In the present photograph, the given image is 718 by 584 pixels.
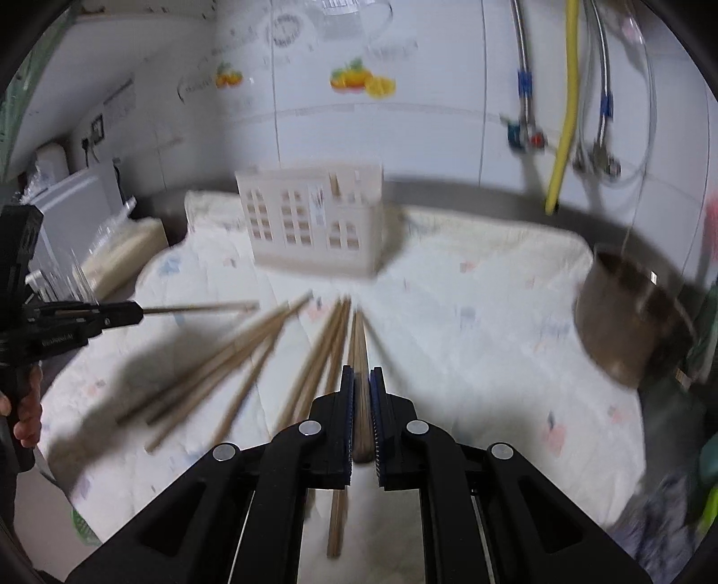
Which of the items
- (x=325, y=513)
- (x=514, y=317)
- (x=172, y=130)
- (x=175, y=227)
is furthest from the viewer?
(x=175, y=227)

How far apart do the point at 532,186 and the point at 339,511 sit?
0.47 m

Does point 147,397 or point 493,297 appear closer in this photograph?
point 147,397

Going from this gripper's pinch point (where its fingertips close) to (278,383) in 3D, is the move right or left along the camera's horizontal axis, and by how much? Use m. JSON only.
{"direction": "left", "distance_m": 0.072}

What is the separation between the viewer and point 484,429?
18.6 centimetres

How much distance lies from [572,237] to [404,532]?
1.491ft

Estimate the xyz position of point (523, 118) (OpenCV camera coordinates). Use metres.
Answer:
(0.226, -0.255, 0.260)

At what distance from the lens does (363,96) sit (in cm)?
32.6

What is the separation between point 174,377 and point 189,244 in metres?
0.33

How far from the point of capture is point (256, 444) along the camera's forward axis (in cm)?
18.4

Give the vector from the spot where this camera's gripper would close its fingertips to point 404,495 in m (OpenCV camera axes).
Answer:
(0.030, 0.091, 0.023)

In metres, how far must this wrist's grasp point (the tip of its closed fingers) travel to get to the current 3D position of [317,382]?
0.11

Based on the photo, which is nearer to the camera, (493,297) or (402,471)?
(402,471)

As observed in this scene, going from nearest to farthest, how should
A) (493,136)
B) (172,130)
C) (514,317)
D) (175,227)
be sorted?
(514,317)
(493,136)
(172,130)
(175,227)

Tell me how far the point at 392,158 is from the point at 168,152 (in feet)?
1.61

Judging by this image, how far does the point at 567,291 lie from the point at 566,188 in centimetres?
16.7

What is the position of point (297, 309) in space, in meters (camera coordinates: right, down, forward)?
(-0.069, 0.005, 0.311)

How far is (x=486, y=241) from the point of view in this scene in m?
0.38

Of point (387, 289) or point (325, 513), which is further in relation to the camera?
point (387, 289)

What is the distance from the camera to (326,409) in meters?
0.09

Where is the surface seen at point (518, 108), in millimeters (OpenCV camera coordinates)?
(234, -287, 275)

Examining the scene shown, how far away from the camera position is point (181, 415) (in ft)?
0.65

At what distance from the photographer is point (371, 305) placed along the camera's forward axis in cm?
31.6

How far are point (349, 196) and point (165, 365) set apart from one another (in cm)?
30.5

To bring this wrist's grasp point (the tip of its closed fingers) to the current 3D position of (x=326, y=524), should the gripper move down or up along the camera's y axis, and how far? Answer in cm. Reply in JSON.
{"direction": "down", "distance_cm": 10.4}

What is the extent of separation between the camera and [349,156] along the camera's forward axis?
0.39m

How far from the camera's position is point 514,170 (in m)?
0.34
